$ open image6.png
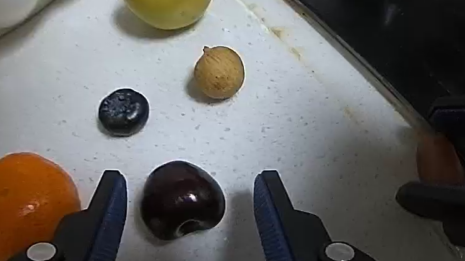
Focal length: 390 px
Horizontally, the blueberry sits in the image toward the left.
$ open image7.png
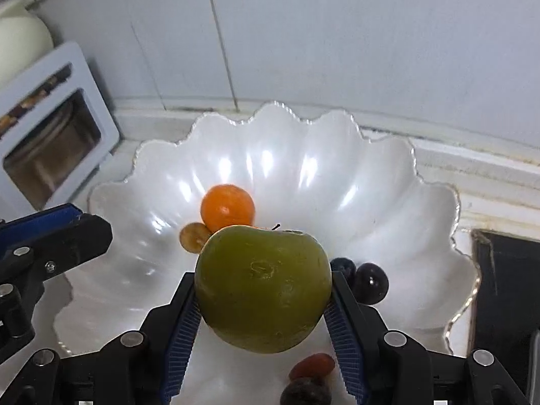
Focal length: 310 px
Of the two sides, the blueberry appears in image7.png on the right.
